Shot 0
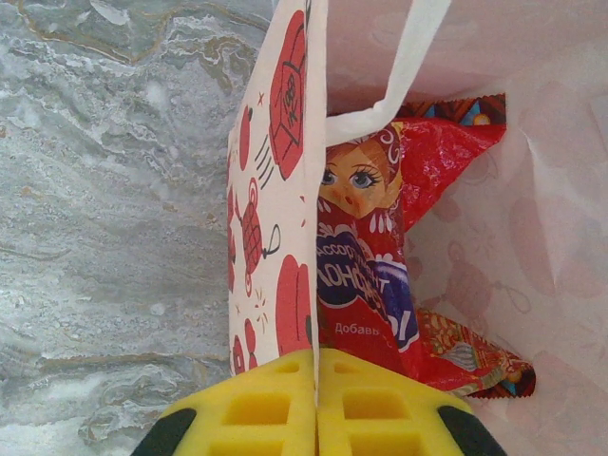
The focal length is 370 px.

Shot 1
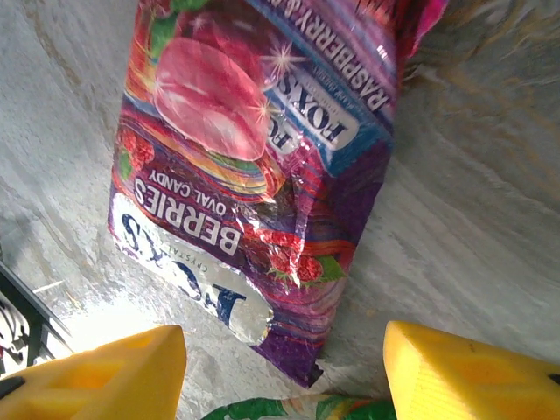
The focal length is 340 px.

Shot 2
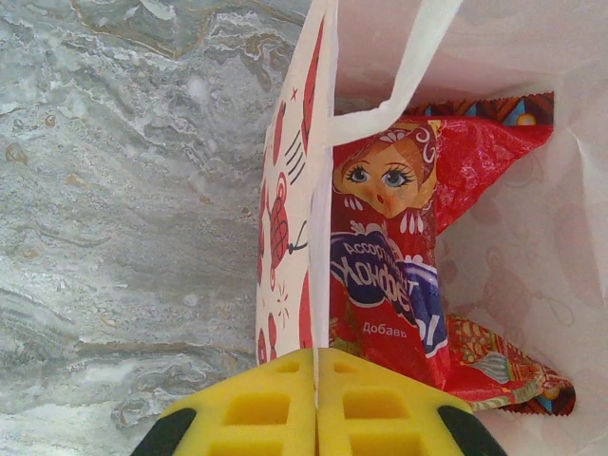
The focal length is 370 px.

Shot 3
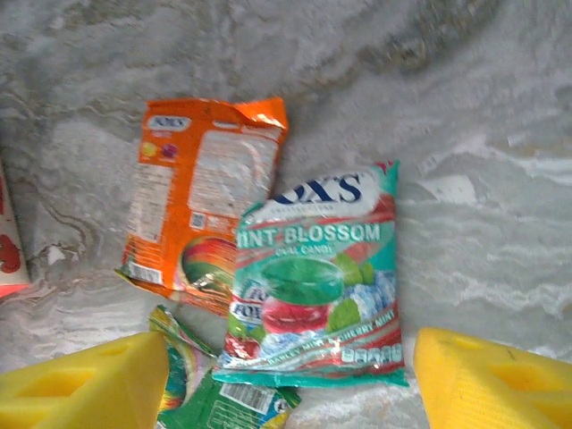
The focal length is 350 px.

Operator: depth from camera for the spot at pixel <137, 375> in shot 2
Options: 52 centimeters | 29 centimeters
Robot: 29 centimeters
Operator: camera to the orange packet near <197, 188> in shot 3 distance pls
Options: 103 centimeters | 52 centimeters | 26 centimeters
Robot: 26 centimeters
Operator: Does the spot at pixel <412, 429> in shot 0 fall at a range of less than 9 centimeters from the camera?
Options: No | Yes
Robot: Yes
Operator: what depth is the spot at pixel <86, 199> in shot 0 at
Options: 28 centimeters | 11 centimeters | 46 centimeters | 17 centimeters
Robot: 28 centimeters
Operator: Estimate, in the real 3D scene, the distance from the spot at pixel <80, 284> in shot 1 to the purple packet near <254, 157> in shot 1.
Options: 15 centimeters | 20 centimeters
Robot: 20 centimeters
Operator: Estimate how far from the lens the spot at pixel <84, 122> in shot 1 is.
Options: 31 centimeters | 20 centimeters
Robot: 20 centimeters
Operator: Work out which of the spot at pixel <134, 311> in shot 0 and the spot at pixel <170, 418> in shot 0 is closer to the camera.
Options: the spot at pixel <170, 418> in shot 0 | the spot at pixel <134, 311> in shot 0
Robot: the spot at pixel <170, 418> in shot 0
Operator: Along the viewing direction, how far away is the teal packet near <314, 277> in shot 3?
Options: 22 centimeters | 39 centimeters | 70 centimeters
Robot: 22 centimeters
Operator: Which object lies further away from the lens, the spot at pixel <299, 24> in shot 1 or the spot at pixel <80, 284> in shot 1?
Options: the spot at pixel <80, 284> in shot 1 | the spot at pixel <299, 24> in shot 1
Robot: the spot at pixel <80, 284> in shot 1
